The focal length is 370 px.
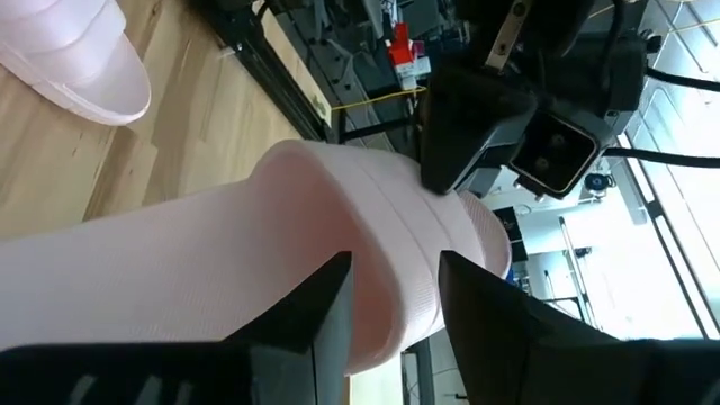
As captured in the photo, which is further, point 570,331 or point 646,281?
point 646,281

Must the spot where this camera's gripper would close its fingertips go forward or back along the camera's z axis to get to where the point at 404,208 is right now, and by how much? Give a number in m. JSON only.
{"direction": "forward", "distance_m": 0.055}

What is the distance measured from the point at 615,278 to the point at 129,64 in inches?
200.58

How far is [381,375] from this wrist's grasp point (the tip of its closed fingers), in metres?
0.383

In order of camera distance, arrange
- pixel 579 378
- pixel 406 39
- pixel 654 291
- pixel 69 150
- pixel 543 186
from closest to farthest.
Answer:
pixel 579 378, pixel 543 186, pixel 69 150, pixel 406 39, pixel 654 291

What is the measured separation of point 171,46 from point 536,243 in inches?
190.33

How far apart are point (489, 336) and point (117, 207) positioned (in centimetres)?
34.1

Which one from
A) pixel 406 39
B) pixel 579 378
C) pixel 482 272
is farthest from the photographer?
pixel 406 39

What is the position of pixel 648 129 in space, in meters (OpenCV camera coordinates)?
(3.191, -0.843, 4.082)

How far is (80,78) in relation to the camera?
25.9 cm

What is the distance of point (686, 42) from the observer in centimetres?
334.8

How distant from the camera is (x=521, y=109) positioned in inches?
7.60

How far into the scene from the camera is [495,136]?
19.8cm

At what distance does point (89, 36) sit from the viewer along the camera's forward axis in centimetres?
25.8

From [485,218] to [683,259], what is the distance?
4.401 m

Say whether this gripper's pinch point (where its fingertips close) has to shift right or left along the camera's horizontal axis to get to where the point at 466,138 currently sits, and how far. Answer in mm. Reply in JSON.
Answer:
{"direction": "right", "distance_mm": 42}

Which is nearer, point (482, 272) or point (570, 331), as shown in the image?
point (570, 331)

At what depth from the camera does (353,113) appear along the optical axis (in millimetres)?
4029

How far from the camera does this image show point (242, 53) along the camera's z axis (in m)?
0.534

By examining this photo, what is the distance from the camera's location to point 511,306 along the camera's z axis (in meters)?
0.070

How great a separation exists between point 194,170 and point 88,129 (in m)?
0.118

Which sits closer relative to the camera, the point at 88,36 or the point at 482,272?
the point at 482,272

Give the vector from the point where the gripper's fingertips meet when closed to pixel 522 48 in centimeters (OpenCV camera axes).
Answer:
(7.5, -10.4, 9.0)

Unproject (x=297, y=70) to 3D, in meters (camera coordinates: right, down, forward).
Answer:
(-0.141, -0.272, 0.738)

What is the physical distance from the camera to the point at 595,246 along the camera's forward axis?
432.6 centimetres

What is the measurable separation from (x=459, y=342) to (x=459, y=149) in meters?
0.120

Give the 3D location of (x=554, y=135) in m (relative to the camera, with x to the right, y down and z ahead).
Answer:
(0.119, -0.044, 0.231)
